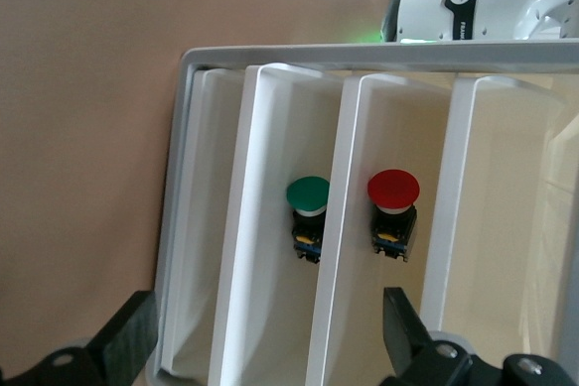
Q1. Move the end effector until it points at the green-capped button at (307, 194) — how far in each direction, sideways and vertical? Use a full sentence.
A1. The offset is 1.9 centimetres to the right and 1.4 centimetres up.

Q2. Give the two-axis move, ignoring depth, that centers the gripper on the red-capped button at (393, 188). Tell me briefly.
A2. About 8.4 centimetres to the right and 2.4 centimetres up.

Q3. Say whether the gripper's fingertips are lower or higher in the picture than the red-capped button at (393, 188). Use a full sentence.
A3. The gripper's fingertips are lower in the picture.

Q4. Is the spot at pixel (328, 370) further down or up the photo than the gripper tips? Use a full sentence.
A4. In the photo, the spot at pixel (328, 370) appears further down.

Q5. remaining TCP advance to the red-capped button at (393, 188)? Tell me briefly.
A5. 12.8 centimetres in the pointing direction.

